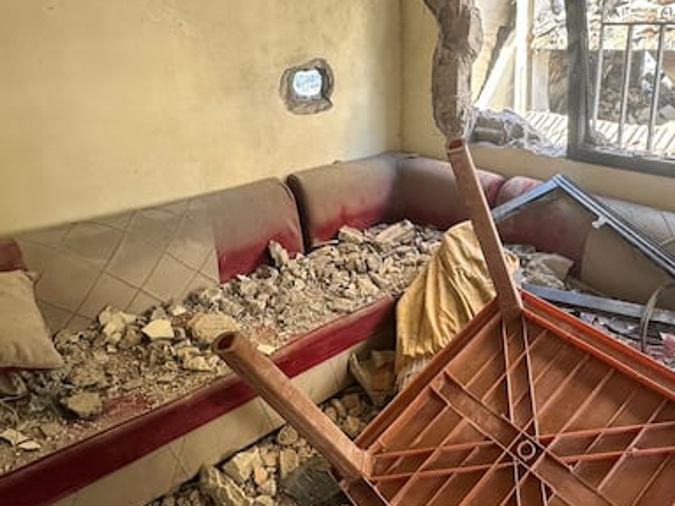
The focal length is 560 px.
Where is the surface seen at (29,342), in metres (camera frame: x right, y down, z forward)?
(-0.86, 0.24, 1.74)

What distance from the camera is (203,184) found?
2.55m

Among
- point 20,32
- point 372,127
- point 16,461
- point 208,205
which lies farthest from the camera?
point 372,127

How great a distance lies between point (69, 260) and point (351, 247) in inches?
43.9

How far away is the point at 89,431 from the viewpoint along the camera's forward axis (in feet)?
5.46

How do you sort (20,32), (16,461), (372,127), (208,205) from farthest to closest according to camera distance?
(372,127), (208,205), (20,32), (16,461)

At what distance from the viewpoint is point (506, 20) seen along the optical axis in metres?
3.35

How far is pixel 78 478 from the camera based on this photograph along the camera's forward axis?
1645 millimetres

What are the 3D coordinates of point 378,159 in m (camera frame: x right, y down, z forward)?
(0.23, -0.51, 2.93)

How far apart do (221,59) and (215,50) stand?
43mm

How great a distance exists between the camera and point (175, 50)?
230 cm

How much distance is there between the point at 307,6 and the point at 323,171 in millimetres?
794

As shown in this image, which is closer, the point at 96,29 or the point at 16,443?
the point at 16,443

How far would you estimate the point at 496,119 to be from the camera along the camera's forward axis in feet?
9.30

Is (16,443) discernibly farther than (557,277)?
No

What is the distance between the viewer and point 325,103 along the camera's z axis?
2.82 m

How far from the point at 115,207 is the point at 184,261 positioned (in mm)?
369

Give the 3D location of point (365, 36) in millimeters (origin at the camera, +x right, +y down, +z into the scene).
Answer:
(162, -1156, 2868)

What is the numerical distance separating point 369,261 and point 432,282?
0.41m

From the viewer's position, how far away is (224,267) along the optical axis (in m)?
2.39

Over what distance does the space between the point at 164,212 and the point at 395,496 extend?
1.44 m

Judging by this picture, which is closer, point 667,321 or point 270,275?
point 667,321

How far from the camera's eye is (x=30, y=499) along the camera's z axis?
158cm
